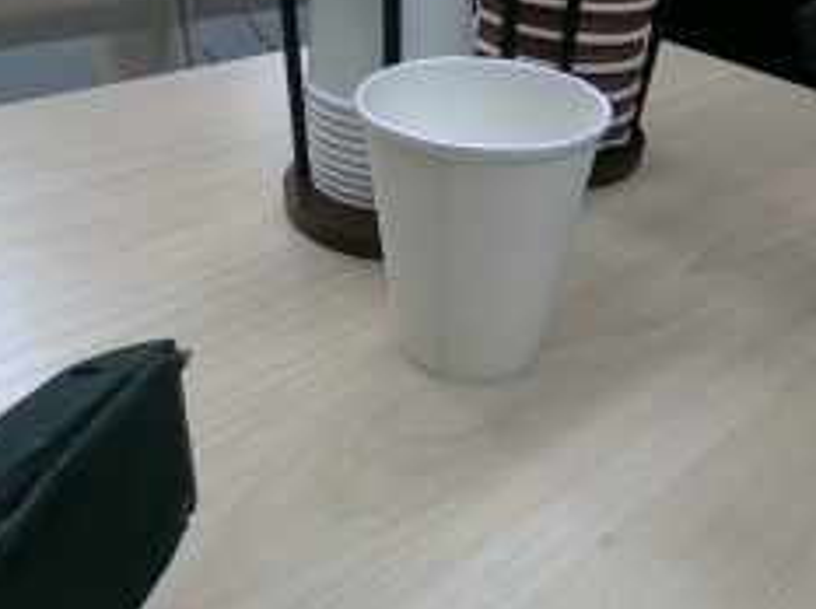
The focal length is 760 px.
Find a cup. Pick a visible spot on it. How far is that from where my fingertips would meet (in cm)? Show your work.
Where the fingertips would meet: pixel (561, 359), depth ~ 11.4 cm
Cup: pixel (485, 211), depth ~ 21.6 cm
Forward = object depth - fingertip depth = 21.6 - 11.4 = 10.2 cm
Right of the fingertips ~ -1.3 cm
Down from the fingertips ~ -3.5 cm
Straight-line distance = sqrt(forward**2 + right**2 + down**2) = sqrt(10.2**2 + (-1.3)**2 + (-3.5)**2) = 10.9 cm
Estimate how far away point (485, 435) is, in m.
0.240
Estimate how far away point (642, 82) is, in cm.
39.7
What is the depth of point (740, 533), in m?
0.217
